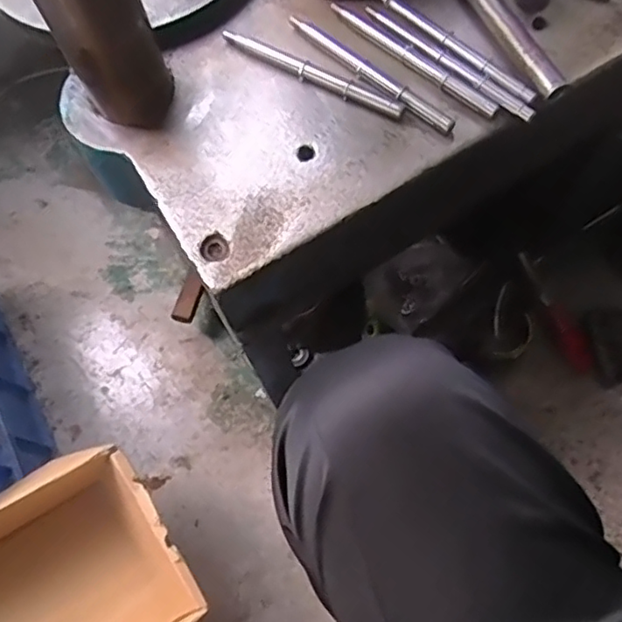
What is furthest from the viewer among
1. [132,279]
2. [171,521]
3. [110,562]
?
[132,279]

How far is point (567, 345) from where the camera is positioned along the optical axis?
2.761 ft

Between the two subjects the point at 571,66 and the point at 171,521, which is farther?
the point at 171,521

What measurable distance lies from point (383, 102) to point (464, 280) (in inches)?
14.80

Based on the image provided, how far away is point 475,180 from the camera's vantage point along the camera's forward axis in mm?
846

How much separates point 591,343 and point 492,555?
0.572 meters

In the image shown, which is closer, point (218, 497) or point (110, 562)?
point (110, 562)

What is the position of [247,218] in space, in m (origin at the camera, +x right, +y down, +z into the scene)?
(-0.047, -0.068, 0.452)

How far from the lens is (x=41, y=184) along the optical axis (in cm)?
98.7

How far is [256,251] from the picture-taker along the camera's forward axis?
1.454 ft

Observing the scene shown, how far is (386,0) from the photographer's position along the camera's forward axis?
50.3cm

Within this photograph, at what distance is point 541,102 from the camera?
45.5 centimetres

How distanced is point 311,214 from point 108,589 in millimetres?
488

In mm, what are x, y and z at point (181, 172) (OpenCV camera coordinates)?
(-99, -105, 469)

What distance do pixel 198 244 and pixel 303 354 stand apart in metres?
0.429

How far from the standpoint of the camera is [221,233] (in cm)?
44.9

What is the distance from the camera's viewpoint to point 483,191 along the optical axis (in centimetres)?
85.5

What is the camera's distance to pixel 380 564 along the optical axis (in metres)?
0.346

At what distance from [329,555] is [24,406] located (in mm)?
621

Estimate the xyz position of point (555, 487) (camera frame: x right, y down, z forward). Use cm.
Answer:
(14.9, 10.7, 37.8)

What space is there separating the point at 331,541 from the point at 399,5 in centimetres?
41.0

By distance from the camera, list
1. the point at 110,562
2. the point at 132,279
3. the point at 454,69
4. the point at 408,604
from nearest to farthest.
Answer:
1. the point at 408,604
2. the point at 454,69
3. the point at 110,562
4. the point at 132,279

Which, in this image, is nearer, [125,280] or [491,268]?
[491,268]
